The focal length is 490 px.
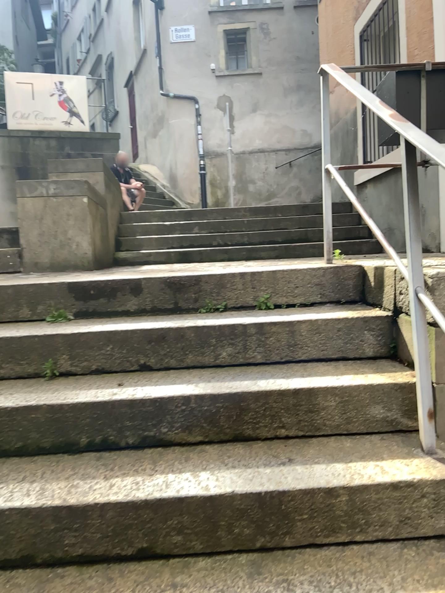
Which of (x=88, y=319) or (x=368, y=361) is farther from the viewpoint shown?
(x=88, y=319)

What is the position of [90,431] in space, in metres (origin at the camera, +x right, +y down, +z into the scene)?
(-0.42, 0.45, 1.58)

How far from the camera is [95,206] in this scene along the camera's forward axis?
370cm

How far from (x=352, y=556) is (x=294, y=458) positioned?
11.3 inches

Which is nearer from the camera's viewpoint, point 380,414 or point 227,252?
point 380,414

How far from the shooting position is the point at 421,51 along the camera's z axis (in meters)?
3.92

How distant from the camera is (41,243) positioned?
3643 mm

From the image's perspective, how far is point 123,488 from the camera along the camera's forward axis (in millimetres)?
1312

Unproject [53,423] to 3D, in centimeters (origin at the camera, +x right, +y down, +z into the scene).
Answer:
(-54, 43, 157)

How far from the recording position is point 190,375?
5.80 ft

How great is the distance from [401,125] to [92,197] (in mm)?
2766

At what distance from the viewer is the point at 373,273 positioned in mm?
2172

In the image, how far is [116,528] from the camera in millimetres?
1282

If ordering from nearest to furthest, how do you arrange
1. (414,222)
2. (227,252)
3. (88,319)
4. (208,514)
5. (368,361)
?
1. (208,514)
2. (414,222)
3. (368,361)
4. (88,319)
5. (227,252)

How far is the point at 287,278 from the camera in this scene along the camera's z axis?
7.18 feet

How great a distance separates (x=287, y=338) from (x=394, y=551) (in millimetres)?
815

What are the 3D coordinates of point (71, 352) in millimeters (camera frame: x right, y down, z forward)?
(-567, 235, 1872)

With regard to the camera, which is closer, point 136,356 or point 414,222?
point 414,222

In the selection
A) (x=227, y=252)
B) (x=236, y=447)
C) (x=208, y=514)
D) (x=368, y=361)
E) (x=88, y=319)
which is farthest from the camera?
(x=227, y=252)

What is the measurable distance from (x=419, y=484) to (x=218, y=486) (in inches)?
21.0

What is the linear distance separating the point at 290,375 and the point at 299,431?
204mm

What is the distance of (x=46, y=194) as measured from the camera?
363cm

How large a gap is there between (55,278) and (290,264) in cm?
105
